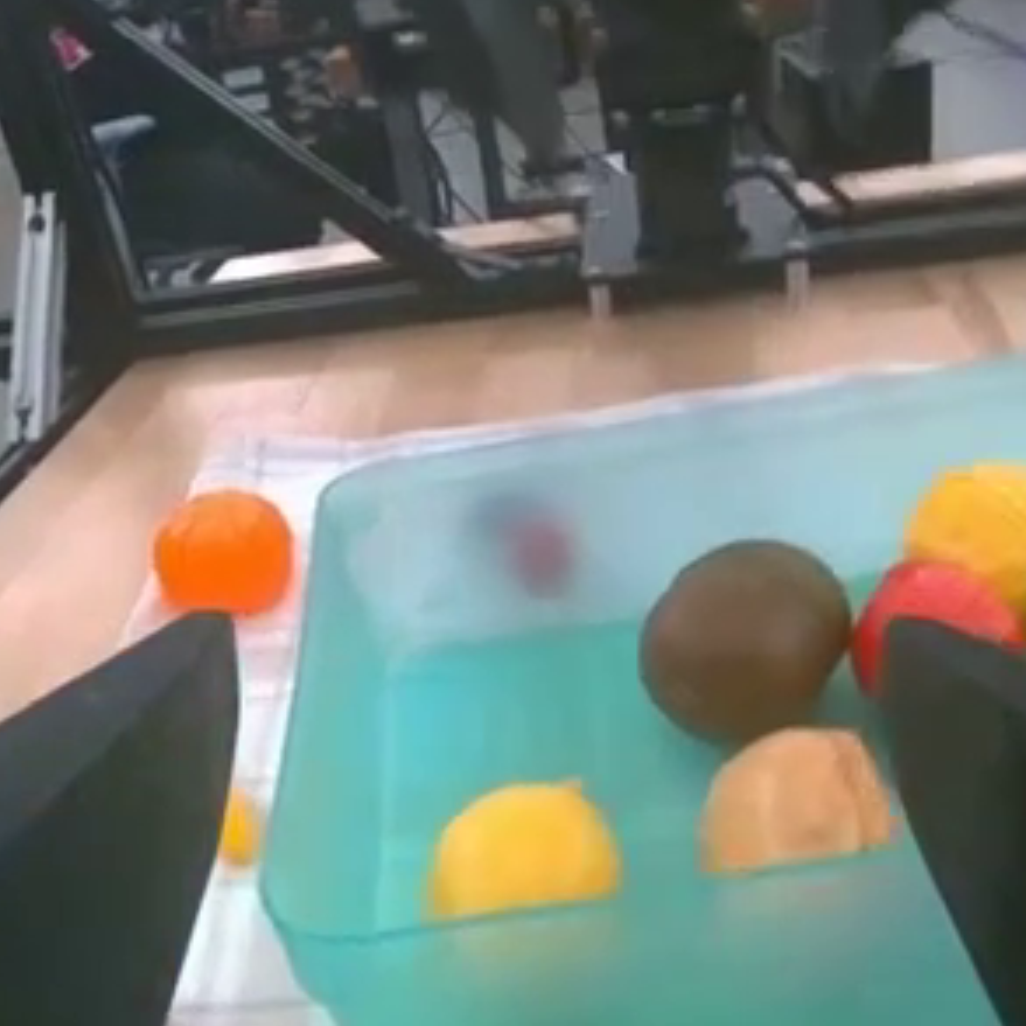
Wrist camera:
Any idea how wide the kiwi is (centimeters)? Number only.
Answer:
4.8
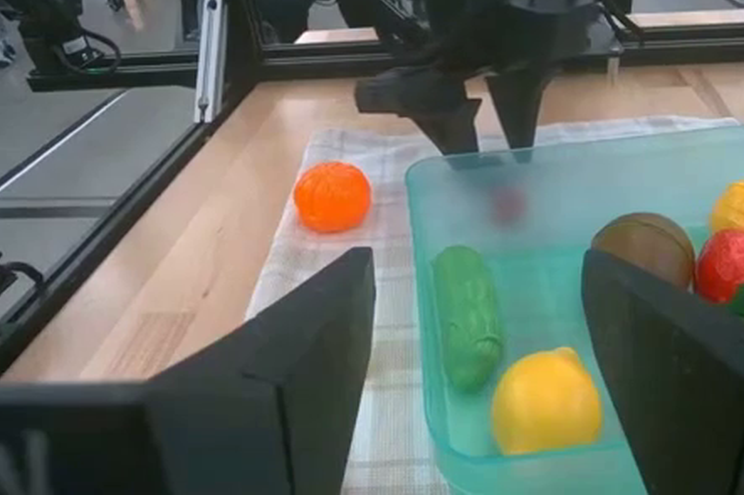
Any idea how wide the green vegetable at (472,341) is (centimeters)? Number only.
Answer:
2.9
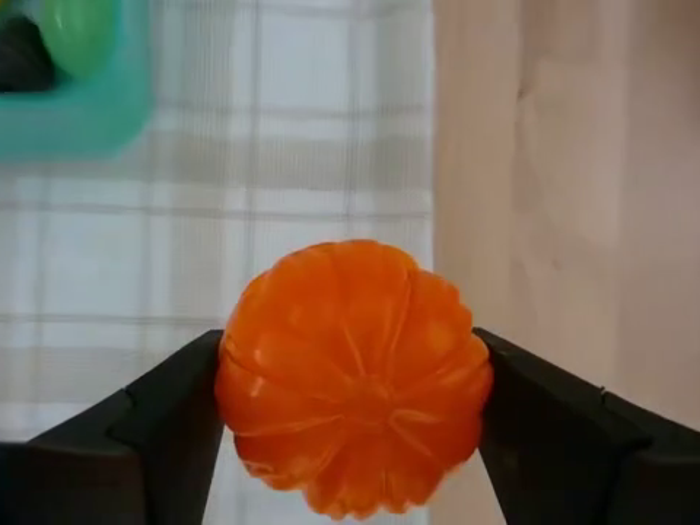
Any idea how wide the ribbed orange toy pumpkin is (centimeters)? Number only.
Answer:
4.8
